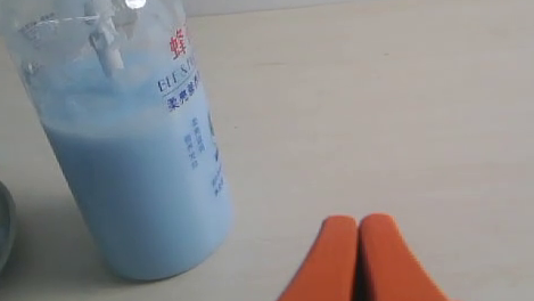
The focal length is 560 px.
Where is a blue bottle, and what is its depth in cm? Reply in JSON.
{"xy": [141, 169], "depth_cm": 30.0}
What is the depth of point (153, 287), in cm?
34.3
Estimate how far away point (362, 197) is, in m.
0.394
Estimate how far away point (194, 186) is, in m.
0.328
